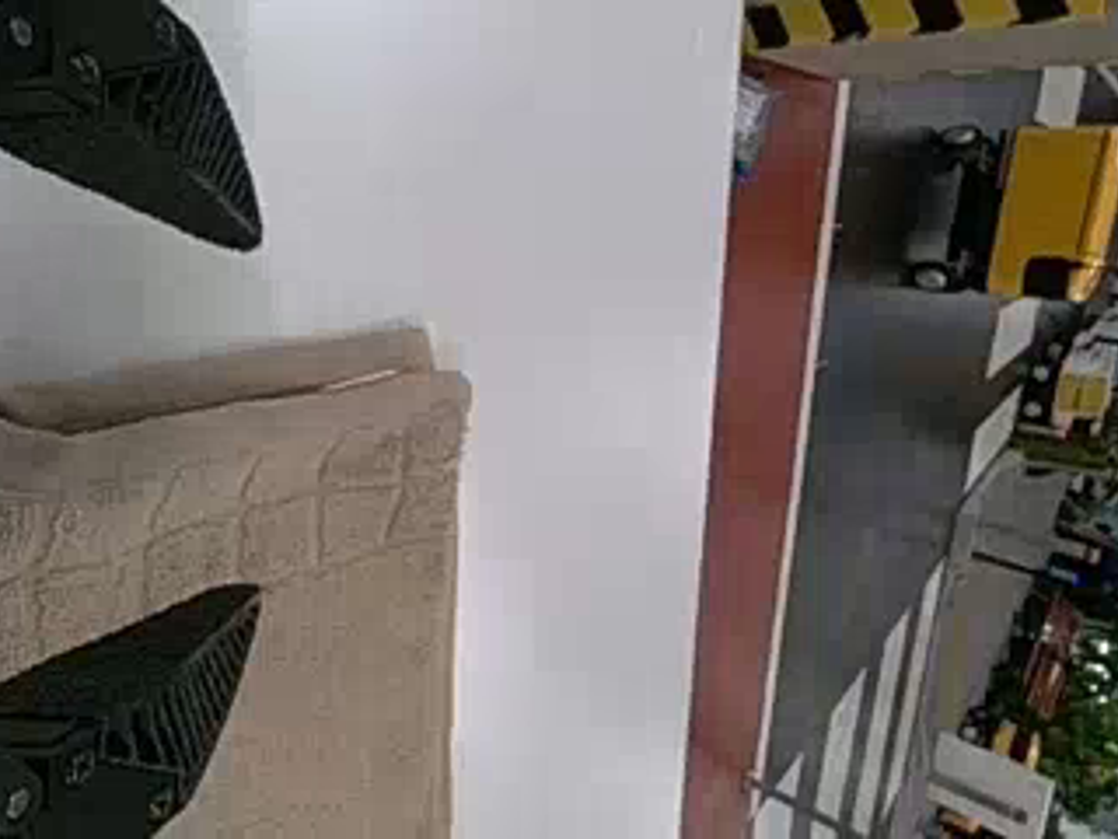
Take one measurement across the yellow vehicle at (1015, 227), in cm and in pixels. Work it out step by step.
Real size ≈ 69.9 cm
Endpoints: (1011, 296), (1022, 132)
Size in pixels = sqrt((1022 - 1011)^2 + (296 - 132)^2) = 164 px
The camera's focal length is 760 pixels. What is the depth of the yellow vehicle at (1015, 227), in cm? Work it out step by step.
Distance from the camera = focal length * real size / size in pixels = 760 * 69.9 / 164 = 323.9 cm
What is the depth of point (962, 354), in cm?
505.6
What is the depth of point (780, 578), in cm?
314.4
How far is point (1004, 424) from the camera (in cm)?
707.5
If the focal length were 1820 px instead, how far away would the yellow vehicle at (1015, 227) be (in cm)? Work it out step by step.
Distance from the camera = focal length * real size / size in pixels = 1820 * 69.9 / 164 = 775.7 cm
